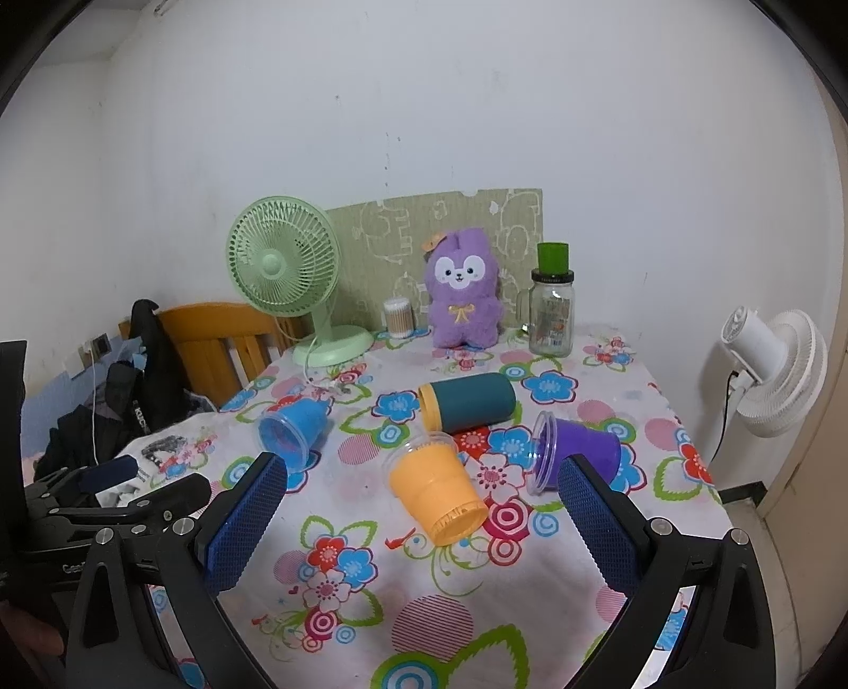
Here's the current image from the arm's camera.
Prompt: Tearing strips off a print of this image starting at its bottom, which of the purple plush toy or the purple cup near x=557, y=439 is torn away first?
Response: the purple cup

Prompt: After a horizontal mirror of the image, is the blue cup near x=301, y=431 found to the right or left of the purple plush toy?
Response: right

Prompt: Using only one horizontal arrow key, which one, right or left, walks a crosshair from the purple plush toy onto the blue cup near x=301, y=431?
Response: left

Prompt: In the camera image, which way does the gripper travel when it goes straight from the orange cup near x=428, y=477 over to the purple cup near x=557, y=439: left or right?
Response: right

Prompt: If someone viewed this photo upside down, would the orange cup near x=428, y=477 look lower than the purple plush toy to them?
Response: no

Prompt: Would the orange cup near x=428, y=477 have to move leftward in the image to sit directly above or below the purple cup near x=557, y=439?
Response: no

